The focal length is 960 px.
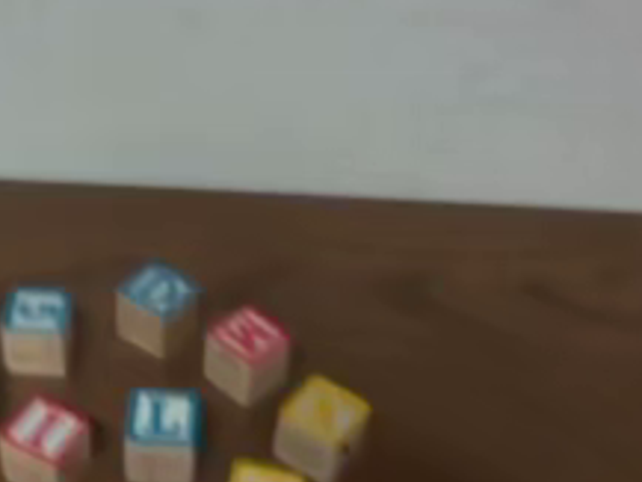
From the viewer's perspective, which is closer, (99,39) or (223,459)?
(223,459)

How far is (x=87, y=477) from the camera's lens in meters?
0.416

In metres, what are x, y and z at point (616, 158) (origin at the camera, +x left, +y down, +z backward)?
(-0.167, -0.045, -0.602)

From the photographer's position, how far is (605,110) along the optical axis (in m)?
0.581

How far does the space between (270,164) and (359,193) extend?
0.193ft

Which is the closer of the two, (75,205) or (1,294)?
(1,294)

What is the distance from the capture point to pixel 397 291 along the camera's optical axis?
54.2cm

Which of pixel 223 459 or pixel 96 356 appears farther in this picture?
pixel 96 356

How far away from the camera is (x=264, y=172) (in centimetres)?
59.0

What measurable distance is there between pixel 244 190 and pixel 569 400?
0.224 meters

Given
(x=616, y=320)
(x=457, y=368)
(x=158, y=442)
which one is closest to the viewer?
(x=158, y=442)

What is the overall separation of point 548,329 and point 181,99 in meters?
0.237

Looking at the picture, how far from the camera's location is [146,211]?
0.566 meters

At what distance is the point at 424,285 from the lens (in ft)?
1.802

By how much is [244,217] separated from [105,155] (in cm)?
9.1

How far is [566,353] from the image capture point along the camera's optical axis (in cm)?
52.2

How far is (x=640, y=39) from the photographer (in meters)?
0.555

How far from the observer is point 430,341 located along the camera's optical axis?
514mm

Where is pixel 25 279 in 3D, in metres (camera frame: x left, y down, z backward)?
(0.161, 0.020, -0.508)

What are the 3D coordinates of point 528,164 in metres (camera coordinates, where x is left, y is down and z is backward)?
(-0.118, -0.043, -0.600)

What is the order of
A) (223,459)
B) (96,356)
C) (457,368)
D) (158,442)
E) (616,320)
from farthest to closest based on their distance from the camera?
1. (616,320)
2. (457,368)
3. (96,356)
4. (223,459)
5. (158,442)

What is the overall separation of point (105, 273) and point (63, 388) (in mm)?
86

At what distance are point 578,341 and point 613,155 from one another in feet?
0.420
